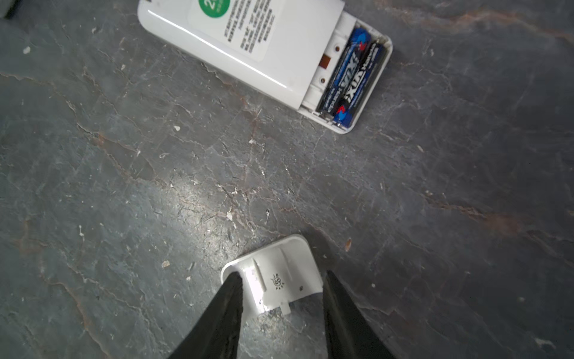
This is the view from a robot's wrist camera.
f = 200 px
To get the loose white cover seen at 288,264 to the remote seen at 248,40, which way does it have to go in the frame: down or up?

up

Which way along the left-right axis of the frame is the remote seen at 248,40 from the hand?

left

